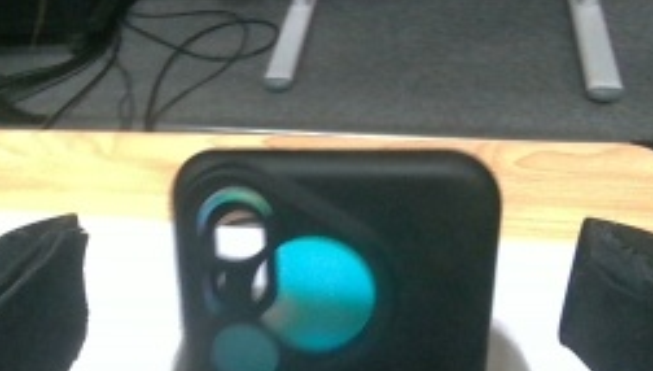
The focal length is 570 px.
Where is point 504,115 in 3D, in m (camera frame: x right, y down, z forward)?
(0.398, -0.157, 1.340)

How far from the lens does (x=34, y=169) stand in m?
0.374

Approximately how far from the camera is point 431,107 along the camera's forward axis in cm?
136.9

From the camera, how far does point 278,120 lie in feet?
4.491

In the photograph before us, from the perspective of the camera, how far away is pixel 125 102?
4.738 feet

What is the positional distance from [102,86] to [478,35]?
101.5 cm

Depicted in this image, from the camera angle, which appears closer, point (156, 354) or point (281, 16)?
point (156, 354)

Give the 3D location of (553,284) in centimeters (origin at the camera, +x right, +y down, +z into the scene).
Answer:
(10.6, 4.7, 27.6)

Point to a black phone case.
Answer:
[335, 346]

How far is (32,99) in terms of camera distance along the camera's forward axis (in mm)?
1470

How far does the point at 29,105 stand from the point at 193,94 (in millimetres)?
455

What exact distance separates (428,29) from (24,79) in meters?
1.111

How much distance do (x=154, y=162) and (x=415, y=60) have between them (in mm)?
1208

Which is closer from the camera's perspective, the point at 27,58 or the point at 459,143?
the point at 459,143

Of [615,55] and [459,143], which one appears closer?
[459,143]

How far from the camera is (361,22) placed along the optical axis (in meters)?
1.630

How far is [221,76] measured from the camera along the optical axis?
1.495 meters

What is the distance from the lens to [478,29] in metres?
1.570
